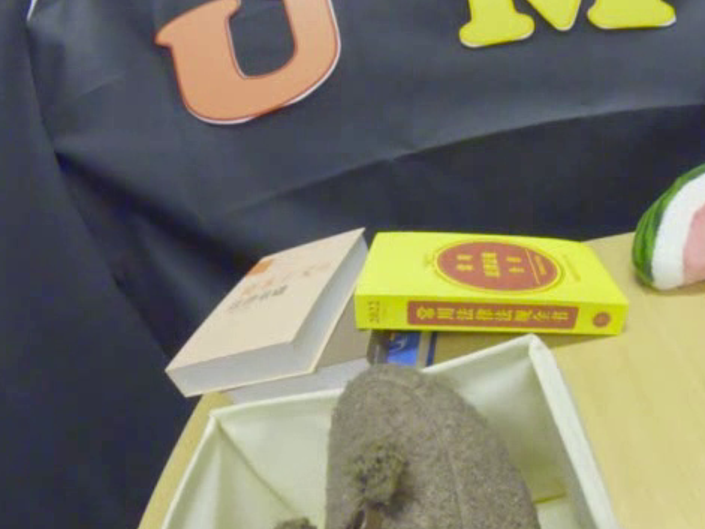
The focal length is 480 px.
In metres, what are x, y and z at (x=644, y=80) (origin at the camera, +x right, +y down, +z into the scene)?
(0.428, -0.381, 0.639)

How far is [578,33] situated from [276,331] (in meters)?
0.674

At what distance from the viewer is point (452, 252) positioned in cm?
52.8

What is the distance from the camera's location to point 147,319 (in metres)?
0.959

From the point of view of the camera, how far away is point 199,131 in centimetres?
81.9

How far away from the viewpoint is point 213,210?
0.867m

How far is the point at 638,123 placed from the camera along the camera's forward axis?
2.188ft

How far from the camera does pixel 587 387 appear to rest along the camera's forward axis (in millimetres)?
373

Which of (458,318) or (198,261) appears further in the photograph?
(198,261)

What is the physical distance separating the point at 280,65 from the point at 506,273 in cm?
58.1

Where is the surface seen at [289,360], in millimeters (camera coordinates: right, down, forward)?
(-61, 97, 439)

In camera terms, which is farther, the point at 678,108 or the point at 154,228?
the point at 154,228

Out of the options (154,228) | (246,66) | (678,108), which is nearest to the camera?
(678,108)

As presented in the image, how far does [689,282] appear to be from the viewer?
0.445 metres

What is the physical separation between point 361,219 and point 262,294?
310mm

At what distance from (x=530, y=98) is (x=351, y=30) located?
32.5 centimetres

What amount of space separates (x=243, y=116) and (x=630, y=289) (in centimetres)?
69.2

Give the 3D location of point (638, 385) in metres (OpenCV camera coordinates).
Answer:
(0.241, 0.114, 0.346)

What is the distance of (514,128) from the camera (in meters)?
0.720

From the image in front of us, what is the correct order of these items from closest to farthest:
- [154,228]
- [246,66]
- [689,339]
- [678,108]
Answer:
1. [689,339]
2. [678,108]
3. [246,66]
4. [154,228]

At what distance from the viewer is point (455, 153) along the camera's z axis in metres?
0.755

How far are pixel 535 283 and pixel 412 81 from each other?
468mm

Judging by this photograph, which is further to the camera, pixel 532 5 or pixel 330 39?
pixel 330 39
